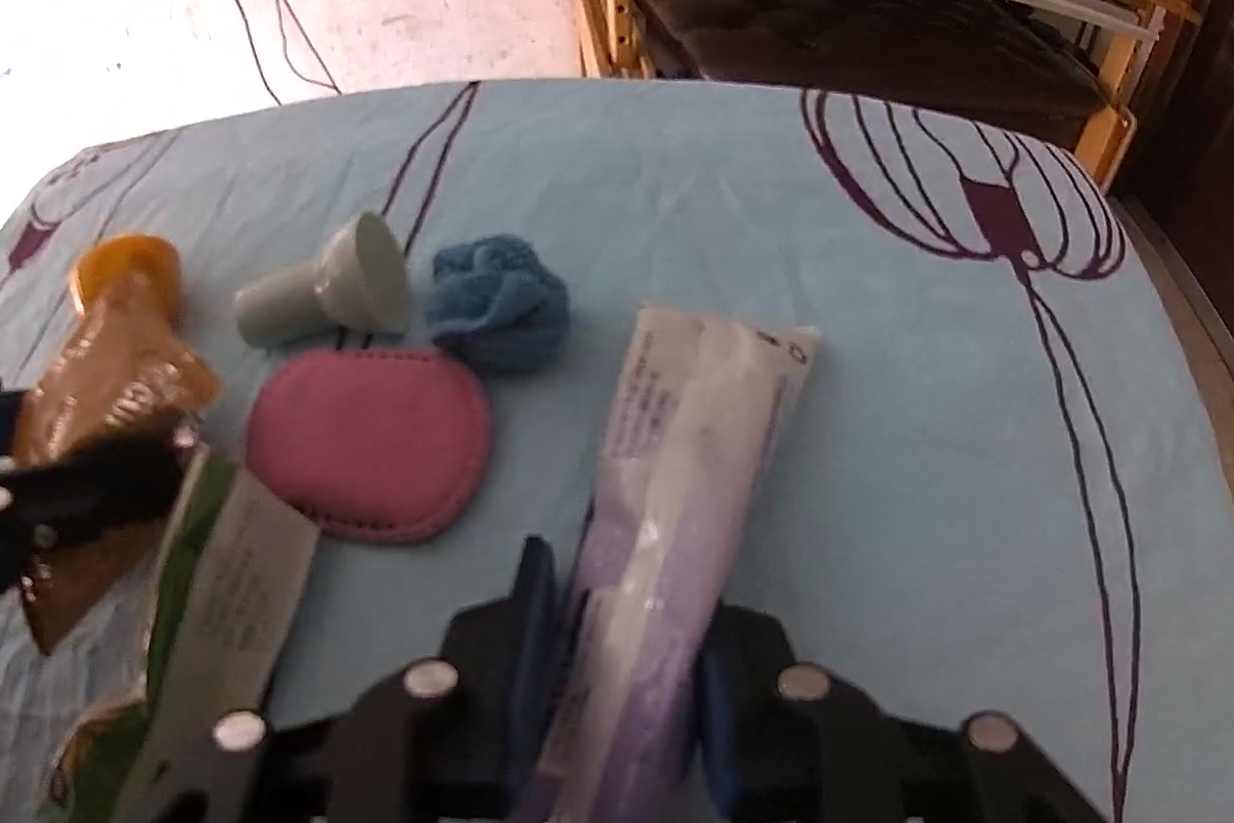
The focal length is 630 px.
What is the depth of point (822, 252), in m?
0.175
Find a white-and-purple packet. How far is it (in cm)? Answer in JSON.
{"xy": [664, 590], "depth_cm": 10.0}
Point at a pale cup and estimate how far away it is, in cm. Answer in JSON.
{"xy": [337, 288], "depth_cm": 14.7}
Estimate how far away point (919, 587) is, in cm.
12.3
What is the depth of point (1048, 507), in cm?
13.0
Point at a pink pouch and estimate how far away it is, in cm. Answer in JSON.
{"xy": [367, 446], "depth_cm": 13.4}
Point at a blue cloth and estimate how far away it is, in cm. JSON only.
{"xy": [500, 318], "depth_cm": 13.7}
